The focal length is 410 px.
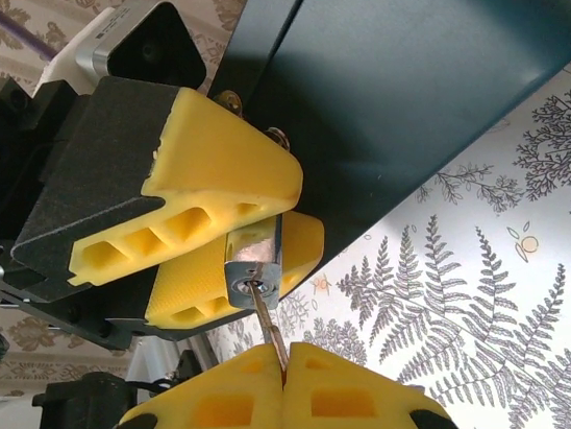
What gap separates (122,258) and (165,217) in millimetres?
20

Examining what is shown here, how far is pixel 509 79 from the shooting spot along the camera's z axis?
0.086 meters

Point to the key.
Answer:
(270, 328)

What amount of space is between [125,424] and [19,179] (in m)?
0.087

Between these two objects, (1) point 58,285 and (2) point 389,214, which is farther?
(2) point 389,214

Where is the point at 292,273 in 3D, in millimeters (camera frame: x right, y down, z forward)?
(2, 19, 129)

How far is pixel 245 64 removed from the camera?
0.378 feet

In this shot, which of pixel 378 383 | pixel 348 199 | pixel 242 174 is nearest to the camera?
pixel 378 383

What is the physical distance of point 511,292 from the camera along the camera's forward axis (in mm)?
189

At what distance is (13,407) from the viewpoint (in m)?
0.321

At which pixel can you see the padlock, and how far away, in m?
[253,258], 0.104 m

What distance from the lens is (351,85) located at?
4.06 inches

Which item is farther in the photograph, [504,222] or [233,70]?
[504,222]

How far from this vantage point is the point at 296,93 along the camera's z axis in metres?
0.112

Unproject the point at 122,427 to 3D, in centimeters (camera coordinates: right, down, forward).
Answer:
(-2.5, 3.2, 6.0)

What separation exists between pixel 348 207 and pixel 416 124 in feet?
0.113

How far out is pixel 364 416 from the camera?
69 millimetres

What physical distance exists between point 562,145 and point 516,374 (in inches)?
4.08

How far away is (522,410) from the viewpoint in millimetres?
174

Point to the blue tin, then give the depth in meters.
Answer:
[410,85], 0.096 meters
